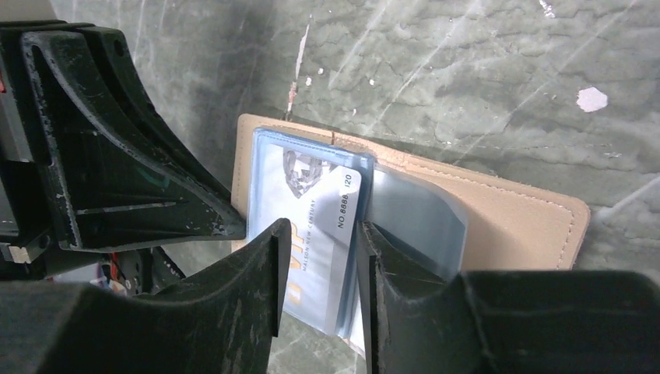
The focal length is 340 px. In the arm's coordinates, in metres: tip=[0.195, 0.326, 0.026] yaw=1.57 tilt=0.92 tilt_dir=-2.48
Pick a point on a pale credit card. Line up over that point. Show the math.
Pale credit card: at (311, 199)
Going straight down, the gripper lands at: (329, 225)
Offset right in the image ≈ -0.009 m
Offset up in the image ≈ 0.011 m
Image right, in the arm's axes = (cos(yaw), sin(yaw)) = (cos(1.57), sin(1.57)) = (0.001, 1.000)
Image up, in the arm's axes = (-sin(yaw), cos(yaw)) = (-1.000, 0.001)
Move = offset right × image right + offset up × image up = -0.009 × (0.001, 1.000) + 0.011 × (-1.000, 0.001) = (-0.011, -0.009) m
Target = tip + move = (0.195, 0.326) + (-0.011, -0.009) = (0.184, 0.317) m
Length of the move = √((-0.011)² + (-0.009)²) = 0.014 m
Lined up before the move (within 0.02 m)? 0.014 < 0.02, so yes
